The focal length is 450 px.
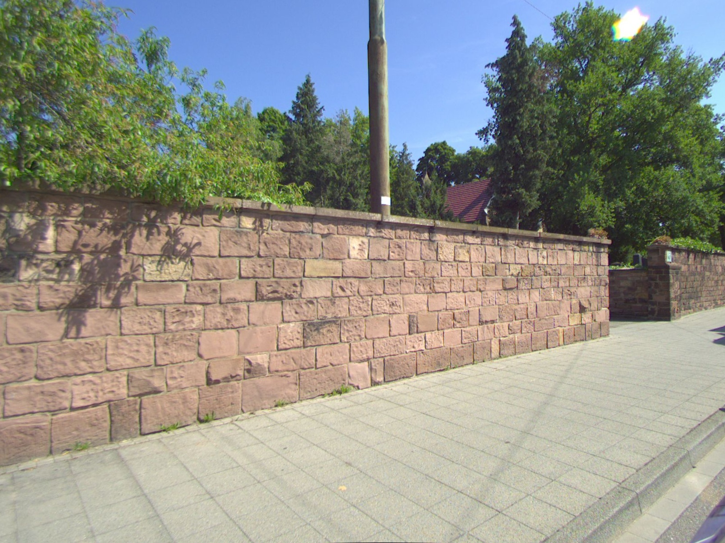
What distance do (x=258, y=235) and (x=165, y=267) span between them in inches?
35.0

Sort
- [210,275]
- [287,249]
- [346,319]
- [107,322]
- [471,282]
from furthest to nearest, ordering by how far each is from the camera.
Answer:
[471,282]
[346,319]
[287,249]
[210,275]
[107,322]

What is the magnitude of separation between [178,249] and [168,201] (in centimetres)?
40

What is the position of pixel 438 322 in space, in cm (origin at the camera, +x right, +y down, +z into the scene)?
(102, 65, 592)

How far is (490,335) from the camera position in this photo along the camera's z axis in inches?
259

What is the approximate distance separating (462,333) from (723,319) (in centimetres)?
1019

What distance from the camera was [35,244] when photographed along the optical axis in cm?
334

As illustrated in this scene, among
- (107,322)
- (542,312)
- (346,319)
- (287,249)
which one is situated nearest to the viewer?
(107,322)

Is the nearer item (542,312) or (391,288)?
(391,288)

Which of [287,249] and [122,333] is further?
[287,249]

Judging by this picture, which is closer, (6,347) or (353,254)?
(6,347)

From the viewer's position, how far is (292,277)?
460 cm

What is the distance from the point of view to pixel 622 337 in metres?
8.77

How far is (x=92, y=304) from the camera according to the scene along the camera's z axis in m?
3.54

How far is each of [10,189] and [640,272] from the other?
574 inches

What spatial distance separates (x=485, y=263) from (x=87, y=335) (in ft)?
16.3

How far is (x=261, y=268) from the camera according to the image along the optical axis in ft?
14.4

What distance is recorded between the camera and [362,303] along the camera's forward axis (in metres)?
5.17

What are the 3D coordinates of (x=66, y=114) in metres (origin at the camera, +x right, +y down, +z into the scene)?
(-2.21, -1.13, 3.47)

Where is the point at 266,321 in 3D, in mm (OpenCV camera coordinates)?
(-931, 466, 4434)

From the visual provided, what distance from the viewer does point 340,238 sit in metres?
4.97

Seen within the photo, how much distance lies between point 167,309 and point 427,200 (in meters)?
26.7

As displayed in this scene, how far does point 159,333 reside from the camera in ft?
12.5
